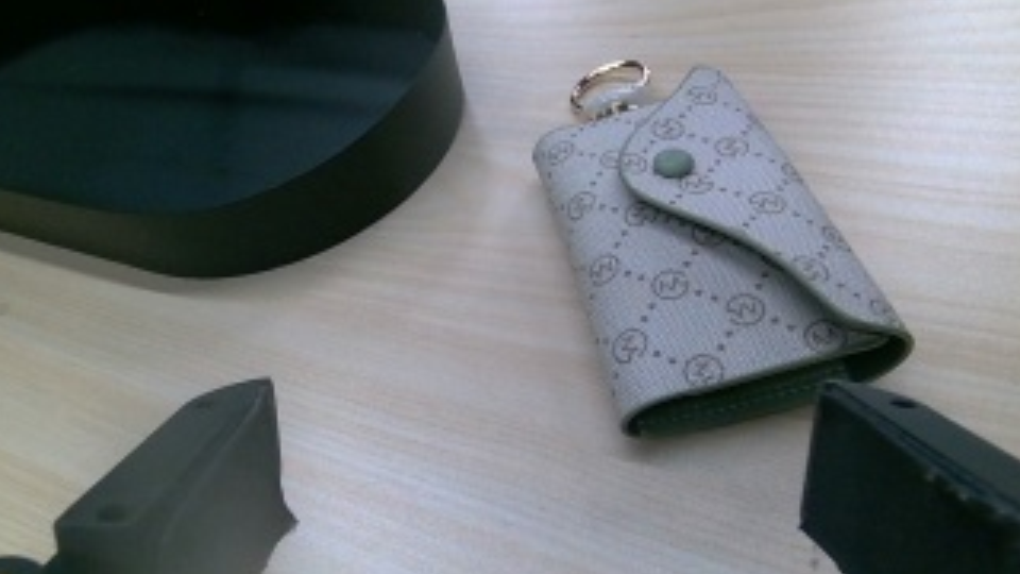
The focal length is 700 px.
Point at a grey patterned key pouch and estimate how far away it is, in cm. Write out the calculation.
Position in the image: (741, 314)
Edges: (587, 298), (819, 210)
Apparent size = sqrt((819 - 587)^2 + (298 - 210)^2) = 248 px
Physical size ≈ 5.9 cm
Depth = focal length * physical size / apparent size = 700 * 5.9 / 248 = 16.7 cm
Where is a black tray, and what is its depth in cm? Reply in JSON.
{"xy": [183, 132], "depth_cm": 28.5}
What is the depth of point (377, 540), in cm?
16.6
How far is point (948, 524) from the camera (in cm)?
7.2
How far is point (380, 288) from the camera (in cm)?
21.4
